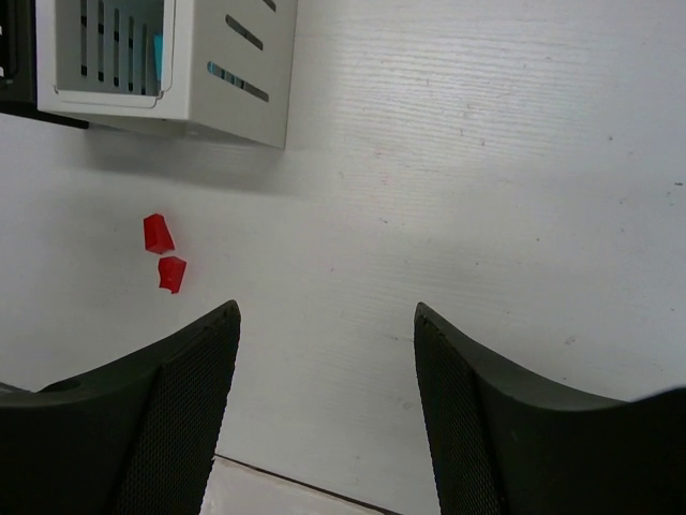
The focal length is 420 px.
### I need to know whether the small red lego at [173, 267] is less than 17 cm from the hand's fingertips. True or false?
False

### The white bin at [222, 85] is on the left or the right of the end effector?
left

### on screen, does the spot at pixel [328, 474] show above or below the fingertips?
Below

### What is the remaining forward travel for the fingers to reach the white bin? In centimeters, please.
15.8

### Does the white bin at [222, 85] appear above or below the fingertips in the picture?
Above

